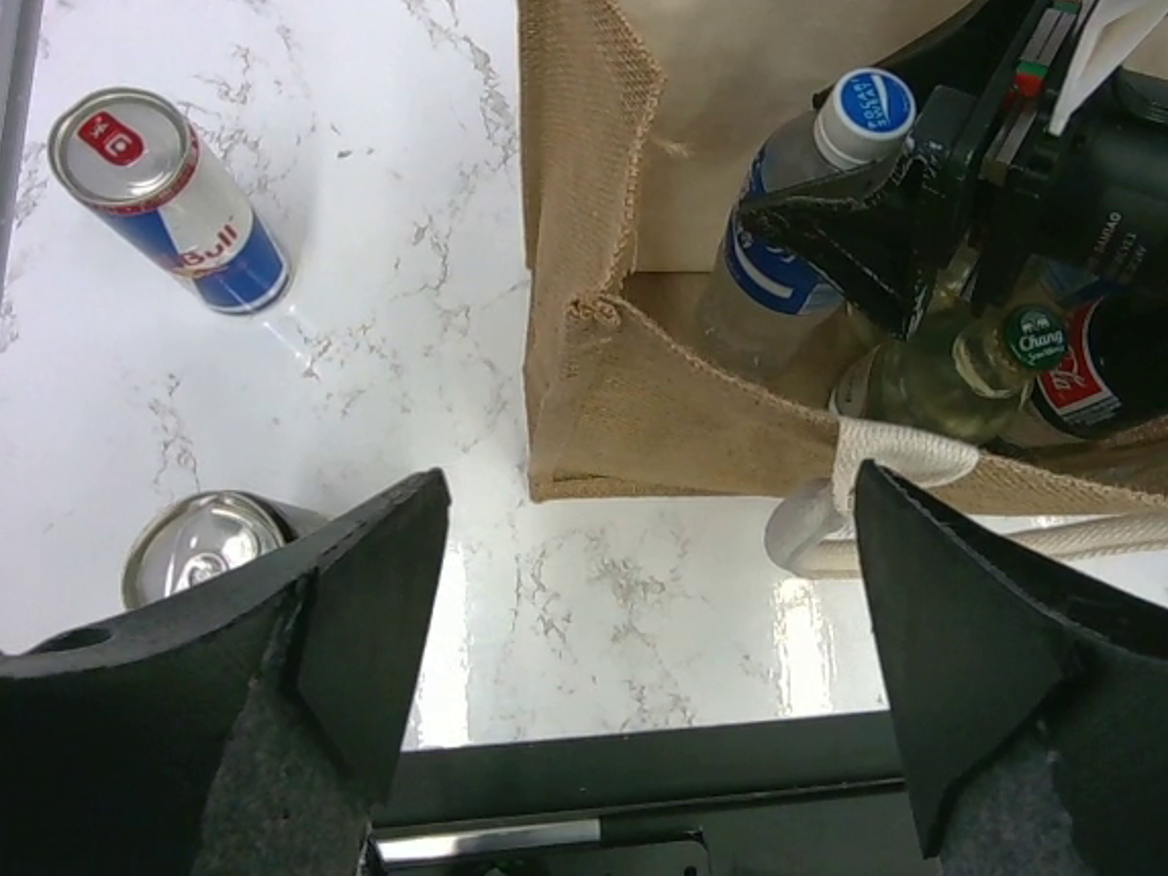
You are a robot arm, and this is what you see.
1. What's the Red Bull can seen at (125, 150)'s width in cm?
4.9
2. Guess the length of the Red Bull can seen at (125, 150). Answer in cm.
13.1
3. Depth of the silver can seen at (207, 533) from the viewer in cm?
26.9
